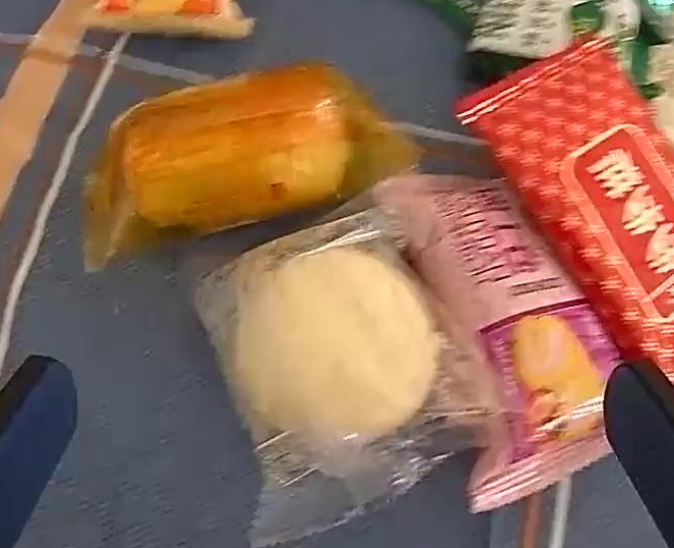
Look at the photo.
Please tell me the depth of the spot at <155, 372> as seen from the camera. I need it in metres.
Answer:
Approx. 0.20 metres
Please tell me the depth of the pink packet at <528, 330> as seen from the camera. I need it in metres.
Answer:
Approx. 0.17 metres
Please tell me the depth of the yellow cake at <238, 147> as seen from the camera. I need it in metres.
Answer:
Approx. 0.18 metres
Please tell me the depth of the red patterned packet at <620, 198> as seen from the camera. I need it in metres.
Answer:
Approx. 0.18 metres
Please tell me the depth of the spot at <319, 169> as seen from the camera. I need it in metres.
Answer:
Approx. 0.19 metres
Please tell me the depth of the spot at <256, 497> as seen from the camera. I need it in metres.
Answer:
Approx. 0.19 metres
Estimate depth: the spot at <387, 112>. I need it in metres.
Answer:
Approx. 0.24 metres
